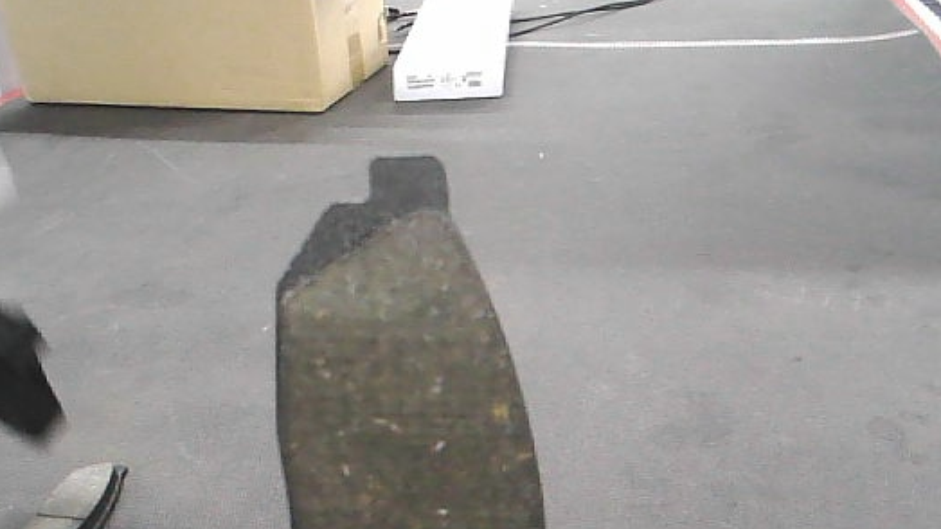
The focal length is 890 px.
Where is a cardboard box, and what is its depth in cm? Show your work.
Position in the image: (265, 45)
Edges: (13, 46), (385, 46)
Apparent span = 385 - 13 = 372 px
Actual span: about 51.0 cm
Depth = focal length * actual span / apparent span = 890 * 51.0 / 372 = 122.0 cm
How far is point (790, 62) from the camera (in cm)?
118.5
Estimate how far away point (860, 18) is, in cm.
134.2
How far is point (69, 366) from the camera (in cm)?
65.1
